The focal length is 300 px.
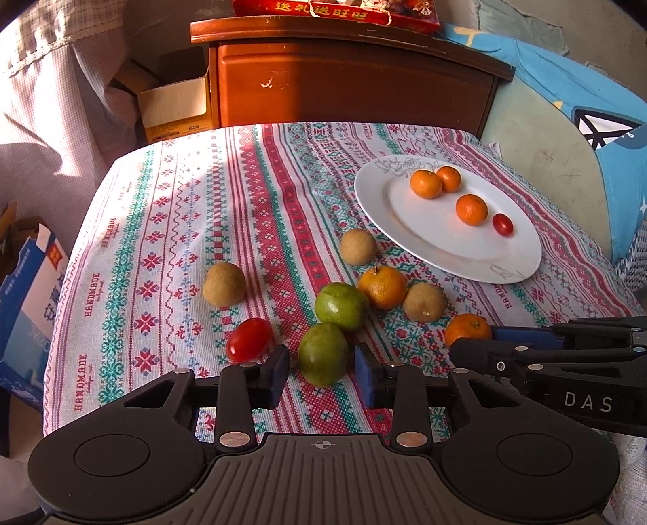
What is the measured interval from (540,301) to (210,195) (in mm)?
328

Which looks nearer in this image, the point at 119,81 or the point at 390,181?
the point at 390,181

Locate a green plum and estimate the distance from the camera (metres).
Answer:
[324,353], 0.155 metres

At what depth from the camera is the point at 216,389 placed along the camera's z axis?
91 mm

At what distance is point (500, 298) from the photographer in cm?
21.7

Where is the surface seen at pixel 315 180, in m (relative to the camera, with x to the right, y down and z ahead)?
(-0.010, -0.101, 0.299)

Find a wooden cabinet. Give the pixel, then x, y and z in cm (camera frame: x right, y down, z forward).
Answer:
(348, 80), at (3.2, -27.4, 35.0)

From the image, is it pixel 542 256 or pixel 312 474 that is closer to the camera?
pixel 312 474

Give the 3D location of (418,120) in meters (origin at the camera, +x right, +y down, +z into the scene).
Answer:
(0.150, -0.255, 0.422)

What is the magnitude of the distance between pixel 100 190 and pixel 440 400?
15.00 inches

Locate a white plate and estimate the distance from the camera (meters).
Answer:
(423, 237), 0.251 meters

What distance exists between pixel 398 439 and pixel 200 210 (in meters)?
0.256

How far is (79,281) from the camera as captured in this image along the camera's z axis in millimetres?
183

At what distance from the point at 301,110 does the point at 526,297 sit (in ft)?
1.179

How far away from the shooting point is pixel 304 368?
0.156 meters

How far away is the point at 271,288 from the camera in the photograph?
20.8 cm

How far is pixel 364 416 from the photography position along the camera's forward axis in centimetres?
15.3

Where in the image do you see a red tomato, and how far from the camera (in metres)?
(248, 338), 0.164 metres

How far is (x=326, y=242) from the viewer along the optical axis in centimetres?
24.1

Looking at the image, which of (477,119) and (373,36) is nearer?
(373,36)

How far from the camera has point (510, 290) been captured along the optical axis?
22.4 centimetres
